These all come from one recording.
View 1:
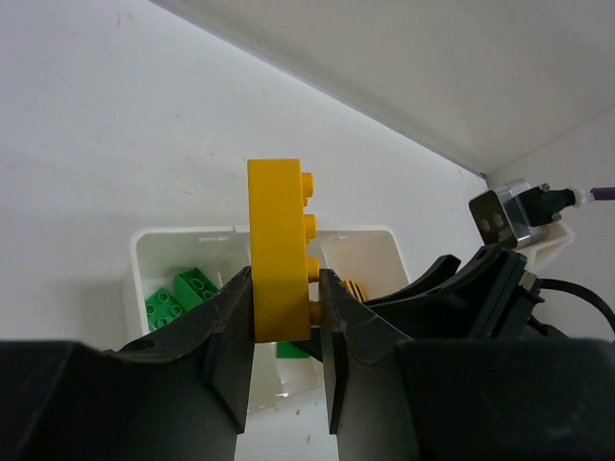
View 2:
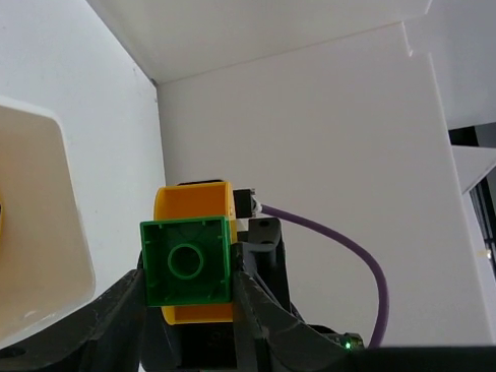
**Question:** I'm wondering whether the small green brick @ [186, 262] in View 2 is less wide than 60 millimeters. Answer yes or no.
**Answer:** yes

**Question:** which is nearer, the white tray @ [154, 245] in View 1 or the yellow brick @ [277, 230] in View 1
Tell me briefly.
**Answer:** Should be the yellow brick.

